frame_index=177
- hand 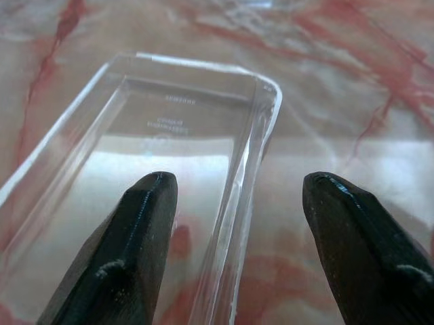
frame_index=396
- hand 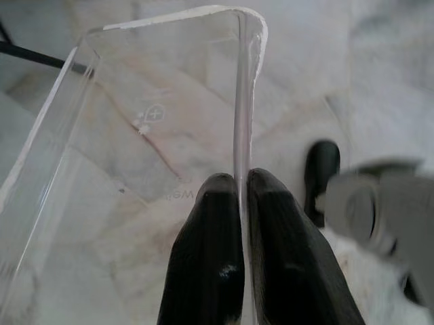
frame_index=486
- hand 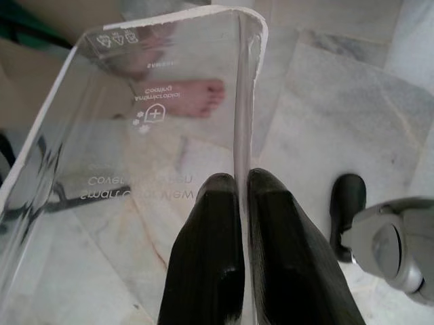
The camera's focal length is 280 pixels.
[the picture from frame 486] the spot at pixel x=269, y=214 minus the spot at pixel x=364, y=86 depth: -531 millimetres
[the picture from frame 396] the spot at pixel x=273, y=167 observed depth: 628 millimetres
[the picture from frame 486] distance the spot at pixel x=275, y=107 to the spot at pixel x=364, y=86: 199 millimetres
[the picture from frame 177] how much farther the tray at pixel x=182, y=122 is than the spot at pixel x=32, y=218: 33 millimetres
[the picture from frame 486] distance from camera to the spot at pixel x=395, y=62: 588 millimetres
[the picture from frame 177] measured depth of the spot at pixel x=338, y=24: 209 millimetres
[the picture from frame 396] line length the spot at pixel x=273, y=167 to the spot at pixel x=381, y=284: 350 millimetres
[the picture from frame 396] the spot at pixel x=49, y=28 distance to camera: 858 millimetres
